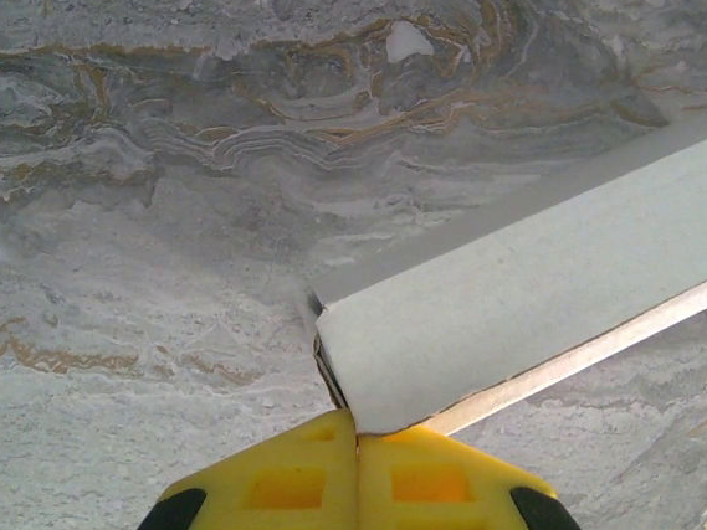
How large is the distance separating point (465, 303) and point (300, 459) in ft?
0.132

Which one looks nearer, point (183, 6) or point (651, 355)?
point (183, 6)

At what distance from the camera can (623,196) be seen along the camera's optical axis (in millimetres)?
97

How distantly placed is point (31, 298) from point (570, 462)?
0.871 ft

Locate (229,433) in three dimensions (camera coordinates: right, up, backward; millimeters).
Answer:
(-56, -76, -221)

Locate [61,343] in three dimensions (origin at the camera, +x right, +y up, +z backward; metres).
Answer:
(-0.125, -0.033, -0.206)

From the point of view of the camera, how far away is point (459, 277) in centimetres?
9.3

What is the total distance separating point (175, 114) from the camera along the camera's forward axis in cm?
20.5

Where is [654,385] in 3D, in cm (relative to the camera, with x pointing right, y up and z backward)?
(15.6, -6.2, -25.3)

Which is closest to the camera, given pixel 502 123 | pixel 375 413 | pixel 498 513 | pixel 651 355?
pixel 498 513

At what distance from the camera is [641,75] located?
23.6 centimetres

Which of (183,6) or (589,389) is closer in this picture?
(183,6)

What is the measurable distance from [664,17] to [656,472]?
0.232m

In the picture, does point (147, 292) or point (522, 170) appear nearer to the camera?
point (147, 292)

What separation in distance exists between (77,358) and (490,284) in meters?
0.189

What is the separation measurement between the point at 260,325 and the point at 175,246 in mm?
51

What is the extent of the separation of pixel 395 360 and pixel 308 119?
15.3 cm

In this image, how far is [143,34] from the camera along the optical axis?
0.200 meters

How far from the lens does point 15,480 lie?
0.683 feet

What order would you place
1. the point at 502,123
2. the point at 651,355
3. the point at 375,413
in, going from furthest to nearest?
the point at 651,355
the point at 502,123
the point at 375,413

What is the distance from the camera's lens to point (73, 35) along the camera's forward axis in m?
0.196

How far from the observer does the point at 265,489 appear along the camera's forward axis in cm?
7.1

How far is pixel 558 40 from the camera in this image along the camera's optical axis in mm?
228
